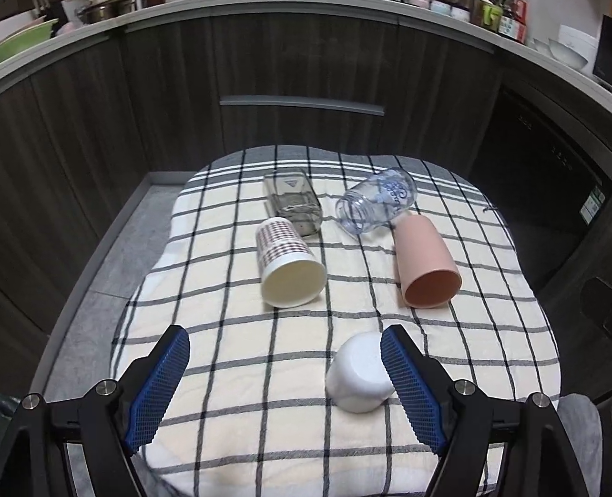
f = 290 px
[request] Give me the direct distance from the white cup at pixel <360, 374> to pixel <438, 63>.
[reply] roughly 100.1 centimetres
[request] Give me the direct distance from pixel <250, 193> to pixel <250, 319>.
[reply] roughly 23.2 centimetres
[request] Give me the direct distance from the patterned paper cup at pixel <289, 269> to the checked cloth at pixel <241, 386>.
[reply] roughly 12.9 centimetres
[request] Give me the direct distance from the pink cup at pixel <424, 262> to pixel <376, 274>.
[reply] roughly 8.0 centimetres
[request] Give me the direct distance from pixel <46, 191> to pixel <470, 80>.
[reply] roughly 140.9 centimetres
